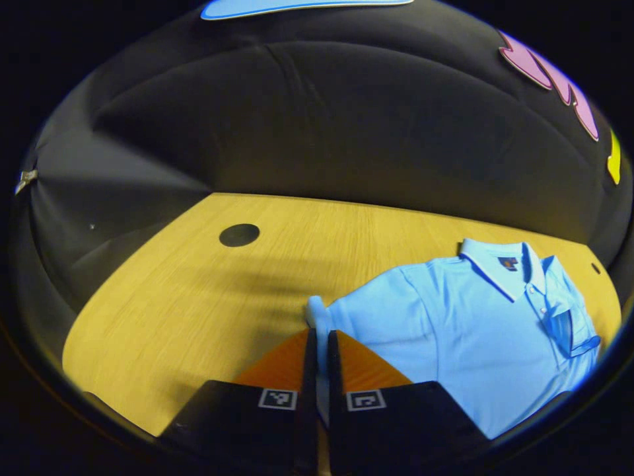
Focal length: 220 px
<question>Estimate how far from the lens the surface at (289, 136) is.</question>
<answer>247 mm</answer>
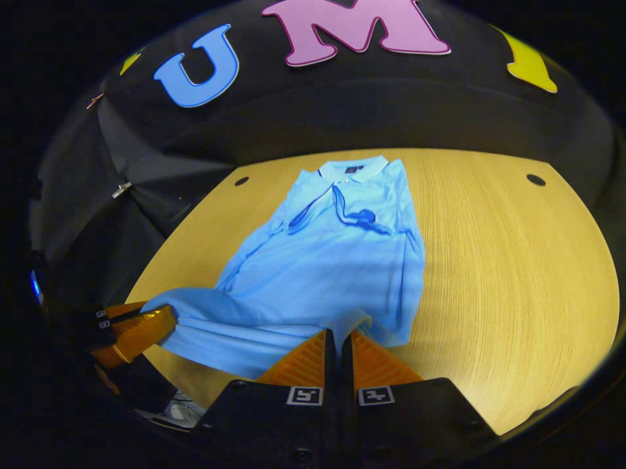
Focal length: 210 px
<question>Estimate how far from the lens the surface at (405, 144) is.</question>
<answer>488 mm</answer>
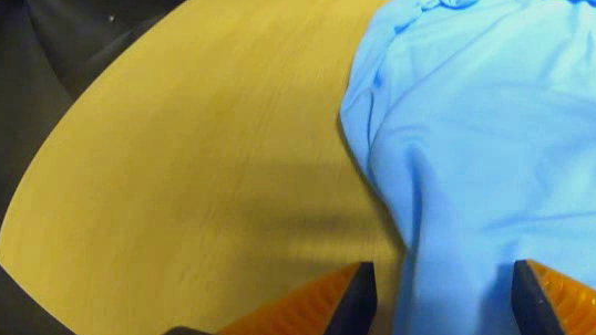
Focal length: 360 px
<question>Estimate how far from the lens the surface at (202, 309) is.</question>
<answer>170 mm</answer>
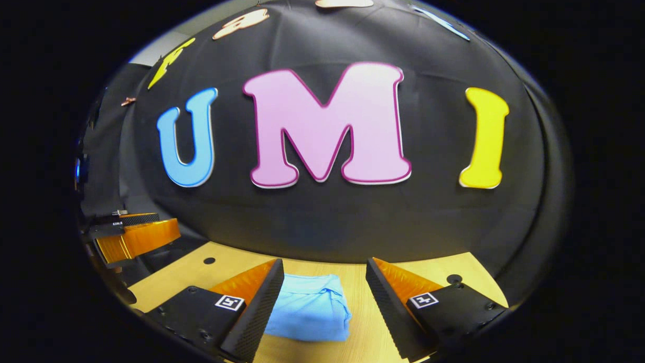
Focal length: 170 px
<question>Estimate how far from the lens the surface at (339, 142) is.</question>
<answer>338 mm</answer>
